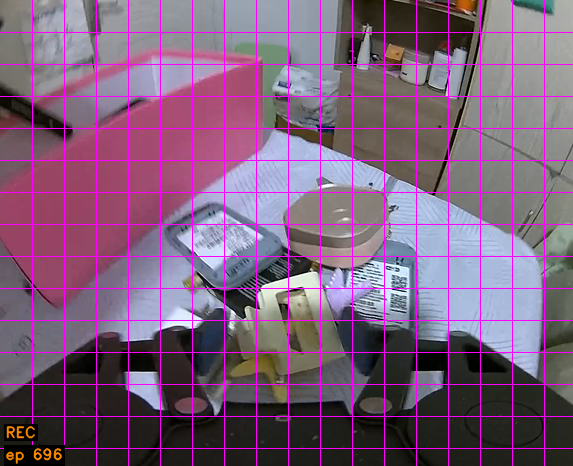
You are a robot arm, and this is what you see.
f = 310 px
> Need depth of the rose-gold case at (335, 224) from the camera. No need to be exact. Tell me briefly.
Maybe 22cm.
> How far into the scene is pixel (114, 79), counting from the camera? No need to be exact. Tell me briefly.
About 34cm from the camera.
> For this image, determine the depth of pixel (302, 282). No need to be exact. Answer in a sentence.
I'd say 15cm.
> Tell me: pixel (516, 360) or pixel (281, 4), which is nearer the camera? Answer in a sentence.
That would be pixel (516, 360).
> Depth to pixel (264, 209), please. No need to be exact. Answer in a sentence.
It's about 28cm away.
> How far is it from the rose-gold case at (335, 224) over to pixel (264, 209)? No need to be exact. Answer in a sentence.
It's about 9cm.
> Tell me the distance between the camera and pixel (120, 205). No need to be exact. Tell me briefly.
Looks like 21cm.
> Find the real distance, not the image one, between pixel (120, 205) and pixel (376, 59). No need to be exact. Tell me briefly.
Best guess: 118cm.
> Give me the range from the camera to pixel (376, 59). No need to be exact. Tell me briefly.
Somewhere near 107cm.
